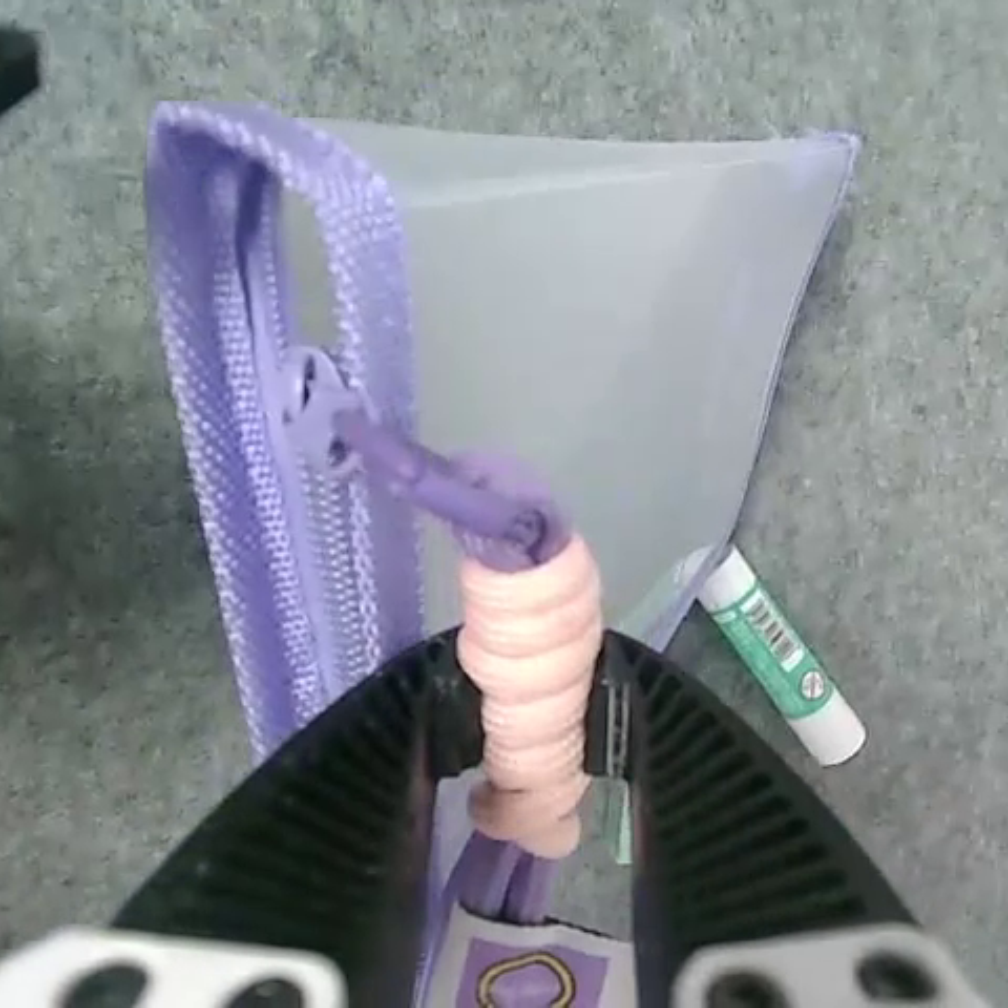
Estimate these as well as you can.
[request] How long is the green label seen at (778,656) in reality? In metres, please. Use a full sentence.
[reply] Judging from the image, the green label seen at (778,656) is about 0.046 m long.
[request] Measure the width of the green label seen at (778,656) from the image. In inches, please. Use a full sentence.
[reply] Edge to edge, the green label seen at (778,656) spans 0.8 in.
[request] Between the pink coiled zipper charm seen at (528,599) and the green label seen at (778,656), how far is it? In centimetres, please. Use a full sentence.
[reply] As the crow flies, the green label seen at (778,656) to the pink coiled zipper charm seen at (528,599) is 21.9 cm.
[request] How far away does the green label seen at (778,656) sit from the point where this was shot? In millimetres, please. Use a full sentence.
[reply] Seen from the camera, the green label seen at (778,656) lies at a depth of 318 mm.
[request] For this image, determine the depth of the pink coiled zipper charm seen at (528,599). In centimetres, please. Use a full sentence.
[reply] In this image, the depth of the pink coiled zipper charm seen at (528,599) is roughly 11.6 cm.
